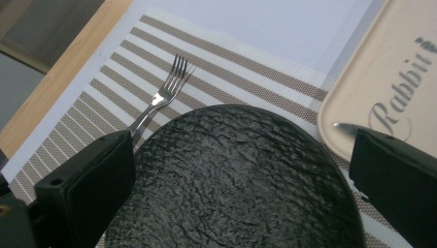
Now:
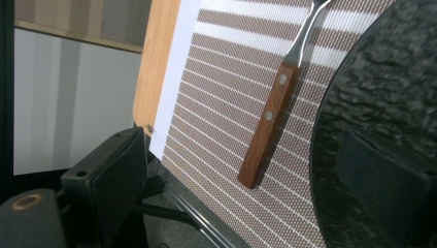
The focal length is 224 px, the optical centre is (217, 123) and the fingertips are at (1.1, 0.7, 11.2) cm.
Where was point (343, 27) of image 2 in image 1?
[160, 123]
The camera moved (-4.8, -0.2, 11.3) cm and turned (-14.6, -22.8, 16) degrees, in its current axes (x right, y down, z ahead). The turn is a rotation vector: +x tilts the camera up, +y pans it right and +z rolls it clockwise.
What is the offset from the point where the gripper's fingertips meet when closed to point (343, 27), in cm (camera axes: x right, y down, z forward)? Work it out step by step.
In image 1: (160, 123)
Lens distortion: small
Corrected for the turn = (160, 123) rotated by (14.6, 22.8, -16) degrees = (244, 69)
Shift in x = 244 − 343 = -99 px
Pixels from centre = 244 − 217 = 27 px
Depth = (focal length × move right − pixels from centre × move ahead) / shift = (224 × (-4.8) − 27 × 11.3) / (-99) = (-1075.2 − 305.1) / (-99) = -1380.3 / (-99) = 13.9 cm
Right of the camera = (x − centre x) × depth / focal length = (343 − 217) × 13.9 / 224 = 7.8 cm
Down from the camera = (y − centre y) × depth / focal length = (27 − 123) × 13.9 / 224 = -6.0 cm
Offset = (right, down, depth) − fingertips = (7.8, -6.0, 13.9) − (1.1, 0.7, 11.2) = (6.7, -6.7, 2.7) cm
Between the fingers? no
